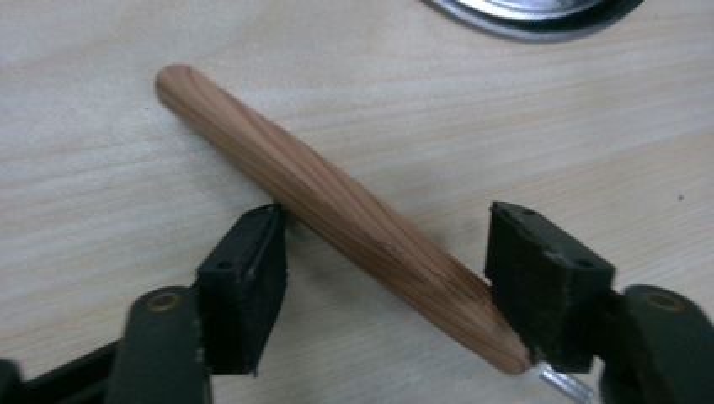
How far is the surface at (504, 159) to the surface at (399, 172)?
Answer: about 4.6 centimeters
What is the distance between the surface at (384, 179) and the surface at (413, 189), measured point to point?
Answer: about 1.2 centimeters
How far away from the viewer does the surface at (189, 239) sit?
Answer: about 12.4 centimeters
From where the camera sits, does the surface at (679, 275) lie nearer than the surface at (399, 172)?
Answer: no
I need to know: is the surface at (504, 159) over 40 centimeters from the camera?
Answer: no
Distance, the surface at (679, 275) to the surface at (2, 224)?
Answer: about 27.0 centimeters
please estimate depth for the surface at (384, 179)
Answer: about 14.1 centimeters
